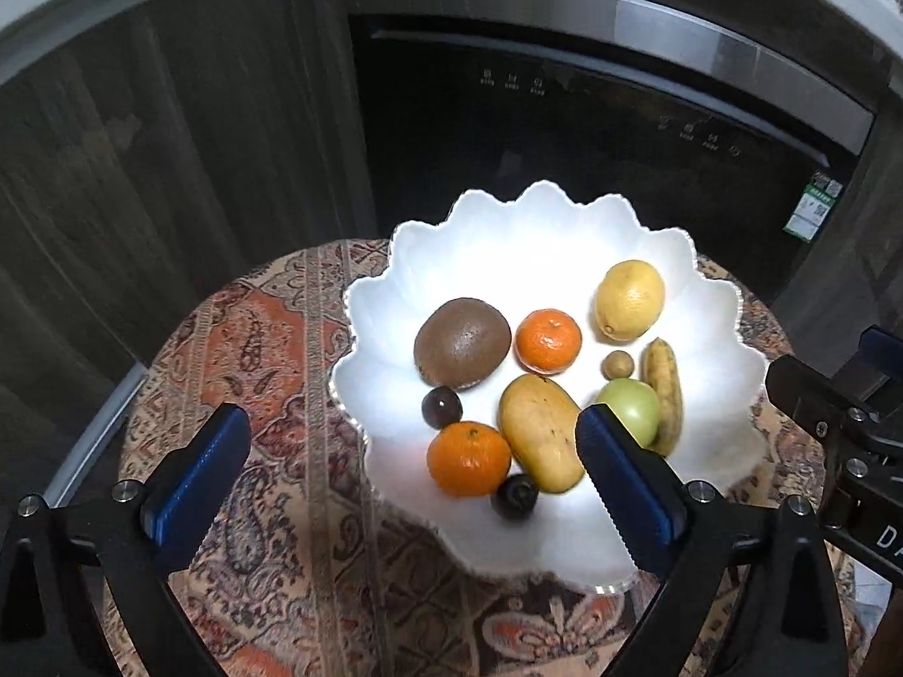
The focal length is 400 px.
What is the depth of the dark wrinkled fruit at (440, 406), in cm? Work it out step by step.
Real span ≈ 2.5 cm
Endpoints: (423, 415), (459, 398)
Apparent span = √((459 − 423)² + (415 − 398)²) = 40 px
Depth = focal length × real span / apparent span = 400 × 2.5 / 40 = 25.0 cm
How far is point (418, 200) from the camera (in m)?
0.571
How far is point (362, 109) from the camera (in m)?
0.488
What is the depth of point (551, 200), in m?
0.306
